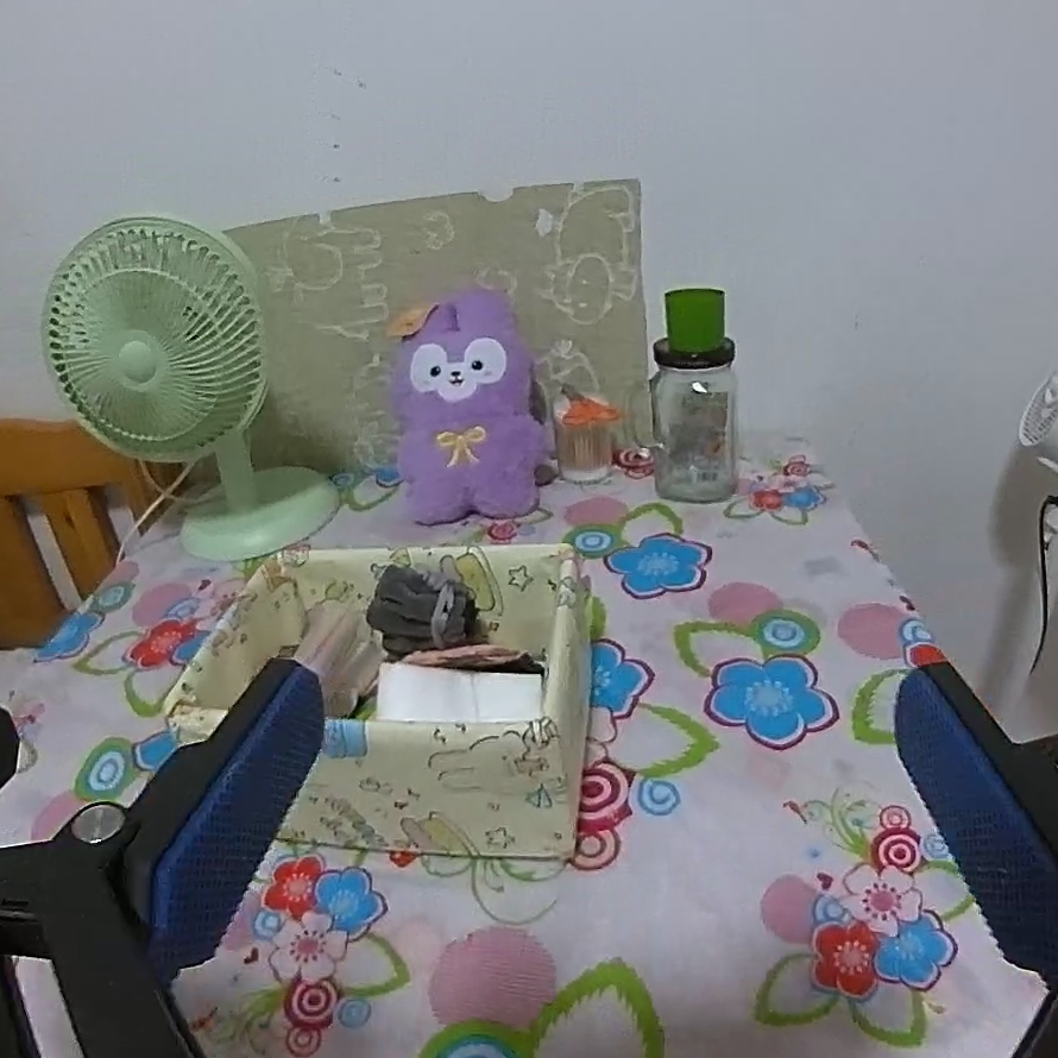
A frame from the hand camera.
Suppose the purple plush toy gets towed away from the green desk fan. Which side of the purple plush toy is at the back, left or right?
left
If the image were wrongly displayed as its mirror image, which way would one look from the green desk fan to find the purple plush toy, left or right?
left
